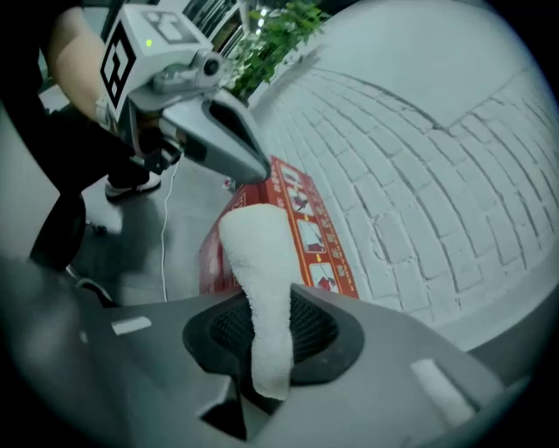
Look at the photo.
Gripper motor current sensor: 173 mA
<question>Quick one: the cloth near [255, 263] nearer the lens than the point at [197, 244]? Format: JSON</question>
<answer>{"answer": true}</answer>
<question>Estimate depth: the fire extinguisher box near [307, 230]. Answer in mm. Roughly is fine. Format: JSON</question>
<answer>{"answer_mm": 230}</answer>
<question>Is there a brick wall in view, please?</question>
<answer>Yes, there is a white brick wall on the right.</answer>
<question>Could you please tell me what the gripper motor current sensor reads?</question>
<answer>The gripper motor current sensor reads 173 mA.</answer>
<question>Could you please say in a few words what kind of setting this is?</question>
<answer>Indoors, beside a brick wall</answer>
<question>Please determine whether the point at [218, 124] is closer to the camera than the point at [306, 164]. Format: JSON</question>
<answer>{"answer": true}</answer>
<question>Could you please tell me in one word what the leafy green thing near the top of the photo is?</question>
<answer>Plant</answer>
